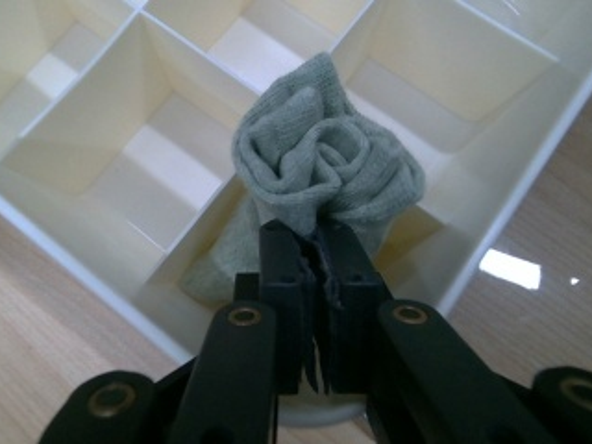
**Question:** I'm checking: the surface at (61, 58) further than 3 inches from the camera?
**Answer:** Yes

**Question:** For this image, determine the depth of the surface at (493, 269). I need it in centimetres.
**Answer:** 16.2 centimetres

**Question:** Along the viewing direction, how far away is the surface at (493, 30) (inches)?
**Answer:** 5.1 inches

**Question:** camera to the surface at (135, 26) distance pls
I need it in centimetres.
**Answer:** 12.3 centimetres

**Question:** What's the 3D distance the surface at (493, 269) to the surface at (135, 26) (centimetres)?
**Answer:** 15.5 centimetres

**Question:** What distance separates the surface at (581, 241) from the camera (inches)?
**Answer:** 6.5 inches

